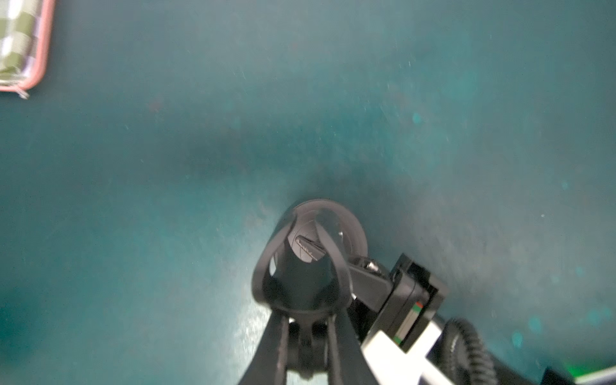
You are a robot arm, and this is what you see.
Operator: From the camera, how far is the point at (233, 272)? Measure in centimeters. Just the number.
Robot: 26.4
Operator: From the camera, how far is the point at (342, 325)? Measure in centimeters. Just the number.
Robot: 7.0
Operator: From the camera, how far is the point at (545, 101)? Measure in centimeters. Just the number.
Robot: 28.9
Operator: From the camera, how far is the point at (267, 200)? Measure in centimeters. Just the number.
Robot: 27.2
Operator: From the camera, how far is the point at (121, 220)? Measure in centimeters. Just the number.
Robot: 26.7
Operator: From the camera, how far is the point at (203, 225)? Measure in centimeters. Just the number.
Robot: 26.8
